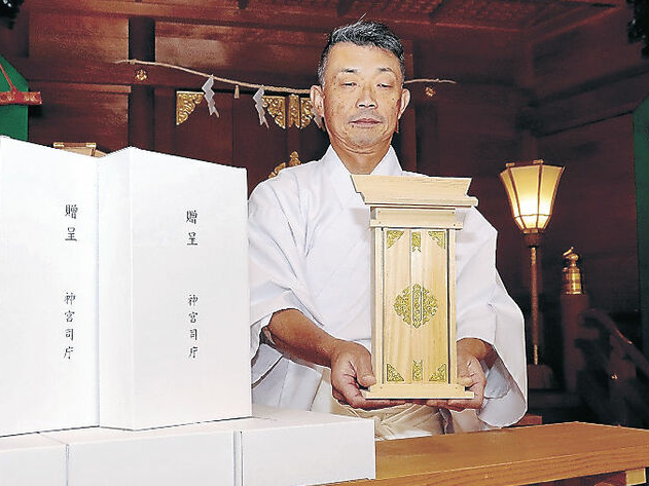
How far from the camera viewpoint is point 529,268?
6874 millimetres

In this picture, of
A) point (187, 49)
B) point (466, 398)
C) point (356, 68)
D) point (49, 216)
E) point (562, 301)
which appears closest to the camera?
point (49, 216)

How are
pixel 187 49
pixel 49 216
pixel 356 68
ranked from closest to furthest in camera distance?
pixel 49 216, pixel 356 68, pixel 187 49

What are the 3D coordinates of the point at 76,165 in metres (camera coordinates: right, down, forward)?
(-0.33, -0.10, 1.02)

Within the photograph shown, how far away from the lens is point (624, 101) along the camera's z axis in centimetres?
617

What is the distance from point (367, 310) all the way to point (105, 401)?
78 cm

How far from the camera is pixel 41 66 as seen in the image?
5861 millimetres

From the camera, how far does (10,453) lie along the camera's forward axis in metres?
0.83

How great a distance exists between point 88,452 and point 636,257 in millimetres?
5874

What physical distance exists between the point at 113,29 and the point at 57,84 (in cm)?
65

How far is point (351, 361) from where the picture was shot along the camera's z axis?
4.44 ft

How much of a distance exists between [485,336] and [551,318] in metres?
5.33

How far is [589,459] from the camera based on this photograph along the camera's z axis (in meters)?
1.30

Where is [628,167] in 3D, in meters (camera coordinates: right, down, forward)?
(2.40, -0.59, 6.19)

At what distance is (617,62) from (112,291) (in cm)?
608

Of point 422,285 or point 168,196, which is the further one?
point 422,285

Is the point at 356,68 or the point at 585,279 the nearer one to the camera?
the point at 356,68

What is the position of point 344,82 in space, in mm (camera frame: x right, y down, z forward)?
(42, -346, 1679)

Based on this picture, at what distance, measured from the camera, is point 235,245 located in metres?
1.11

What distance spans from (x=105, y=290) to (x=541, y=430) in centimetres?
98

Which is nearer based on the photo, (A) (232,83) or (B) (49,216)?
(B) (49,216)

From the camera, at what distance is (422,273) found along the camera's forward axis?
137 centimetres

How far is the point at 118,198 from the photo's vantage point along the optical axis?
3.30ft
